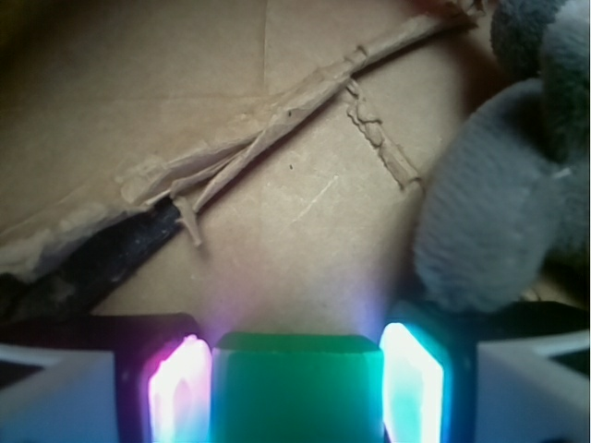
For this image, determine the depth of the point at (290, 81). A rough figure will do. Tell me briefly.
0.07 meters from the camera.
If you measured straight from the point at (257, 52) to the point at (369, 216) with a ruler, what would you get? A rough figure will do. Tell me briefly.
That's roughly 0.05 meters.
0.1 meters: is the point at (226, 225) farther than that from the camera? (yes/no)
no
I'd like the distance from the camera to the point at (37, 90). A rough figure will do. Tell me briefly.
About 0.08 meters.
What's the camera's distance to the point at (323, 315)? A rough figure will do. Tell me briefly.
Its depth is about 0.06 meters.
